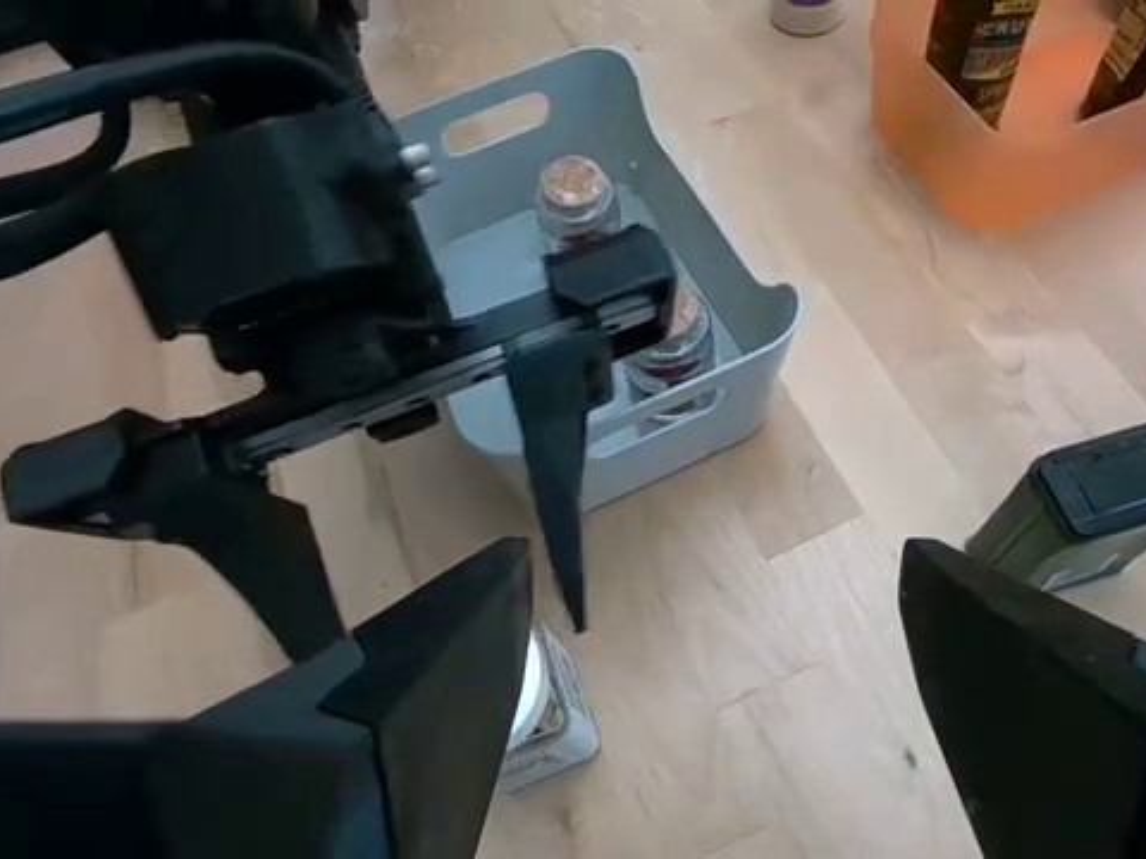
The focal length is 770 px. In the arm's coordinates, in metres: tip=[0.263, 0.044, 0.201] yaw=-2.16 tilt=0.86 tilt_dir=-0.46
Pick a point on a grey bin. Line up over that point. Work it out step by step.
Grey bin: pixel (473, 211)
Going straight down, the gripper lands at: (755, 739)
Error right in the picture ≈ -0.130 m
Error up in the picture ≈ 0.263 m
Picture right, in the arm's axes = (cos(yaw), sin(yaw)) = (cos(-2.16), sin(-2.16)) = (-0.556, -0.831)
Picture up, in the arm's axes = (-sin(yaw), cos(yaw)) = (0.831, -0.556)
Move = error right × picture right + error up × picture up = -0.130 × (-0.556, -0.831) + 0.263 × (0.831, -0.556) = (0.291, -0.038) m
New position = tip + move = (0.263, 0.044) + (0.291, -0.038) = (0.554, 0.006) m
Length of the move = √(0.291² + (-0.038)²) = 0.293 m
Lined up already (within 0.02 m)? 0.293 ≥ 0.02, so no
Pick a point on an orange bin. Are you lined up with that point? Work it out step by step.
Orange bin: pixel (1008, 175)
Going straight down, the gripper lands at: (755, 739)
Error right in the picture ≈ 0.134 m
Error up in the picture ≈ 0.237 m
Picture right, in the arm's axes = (cos(yaw), sin(yaw)) = (cos(-2.16), sin(-2.16)) = (-0.556, -0.831)
Picture up, in the arm's axes = (-sin(yaw), cos(yaw)) = (0.831, -0.556)
Move = error right × picture right + error up × picture up = 0.134 × (-0.556, -0.831) + 0.237 × (0.831, -0.556) = (0.122, -0.243) m
New position = tip + move = (0.263, 0.044) + (0.122, -0.243) = (0.385, -0.199) m
Length of the move = √(0.122² + (-0.243)²) = 0.272 m
Lined up (within 0.02 m)? 0.272 ≥ 0.02, so no
